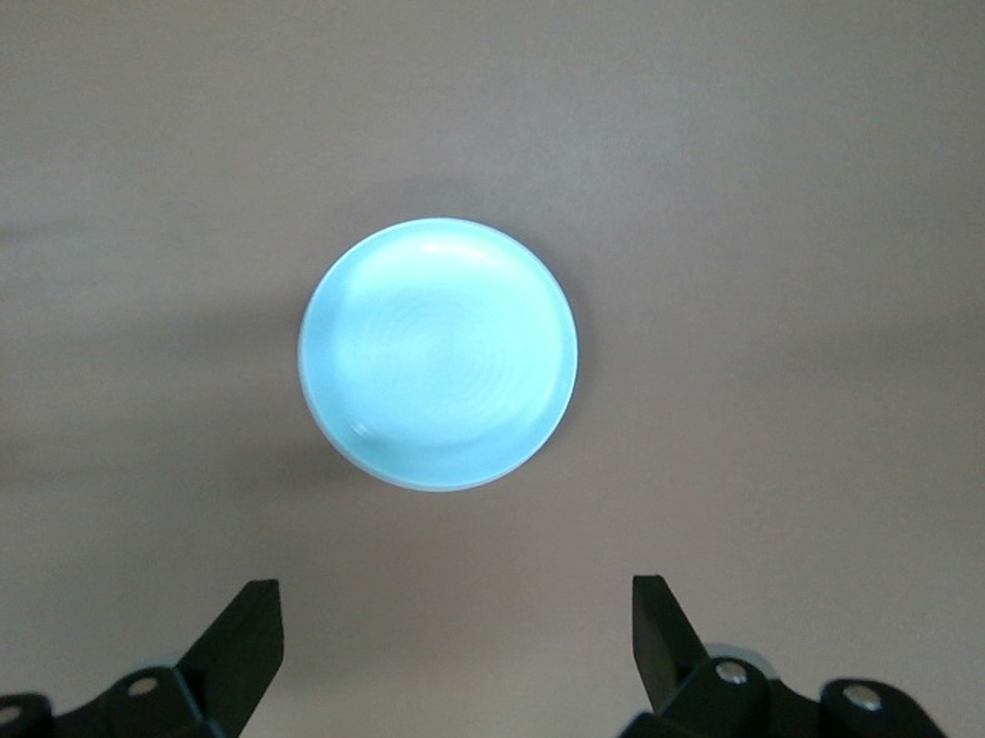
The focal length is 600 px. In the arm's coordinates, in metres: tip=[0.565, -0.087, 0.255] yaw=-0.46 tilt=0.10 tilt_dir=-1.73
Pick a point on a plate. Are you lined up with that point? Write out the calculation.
Plate: at (440, 355)
Going straight down, the gripper lands at: (465, 377)
Gap right in the image ≈ -0.016 m
Gap up in the image ≈ 0.015 m
Image right, in the arm's axes = (cos(yaw), sin(yaw)) = (cos(-0.46), sin(-0.46)) = (0.896, -0.444)
Image up, in the arm's axes = (-sin(yaw), cos(yaw)) = (0.444, 0.896)
Move = gap right × image right + gap up × image up = -0.016 × (0.896, -0.444) + 0.015 × (0.444, 0.896) = (-0.008, 0.021) m
Target = tip + move = (0.565, -0.087) + (-0.008, 0.021) = (0.557, -0.066) m
Distance to move = √((-0.008)² + 0.021²) = 0.022 m
Lined up (within 0.02 m)? 0.022 ≥ 0.02, so no
